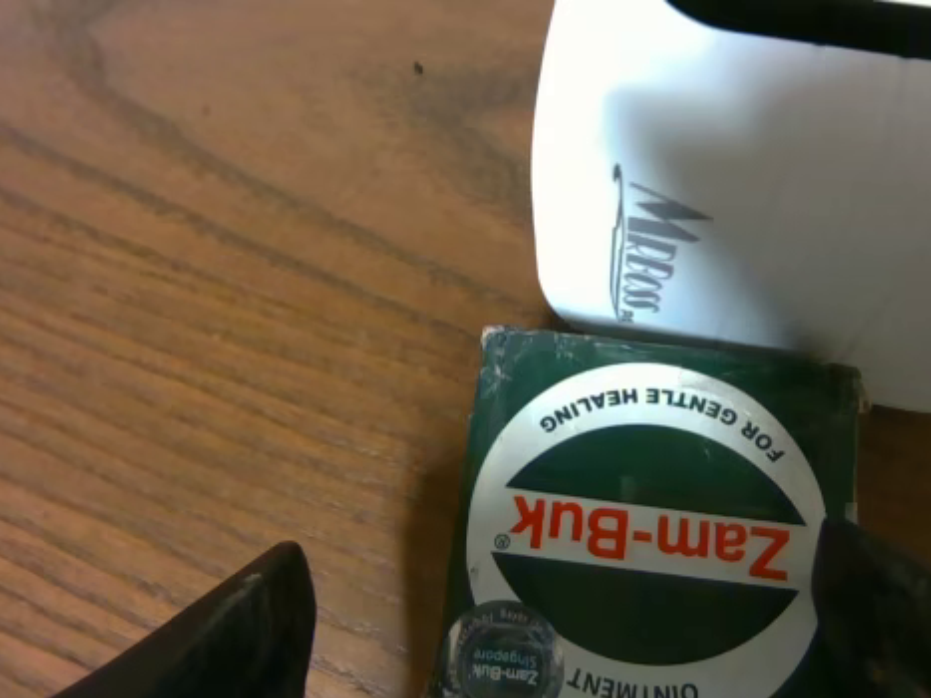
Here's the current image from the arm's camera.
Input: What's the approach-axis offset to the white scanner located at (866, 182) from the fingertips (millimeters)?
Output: 11
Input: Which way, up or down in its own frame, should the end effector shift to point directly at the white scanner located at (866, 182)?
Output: up
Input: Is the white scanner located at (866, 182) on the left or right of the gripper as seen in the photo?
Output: right
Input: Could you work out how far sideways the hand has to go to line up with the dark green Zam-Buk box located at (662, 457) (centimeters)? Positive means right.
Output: 1.8
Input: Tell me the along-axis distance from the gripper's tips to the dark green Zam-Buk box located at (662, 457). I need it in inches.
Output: 0.5
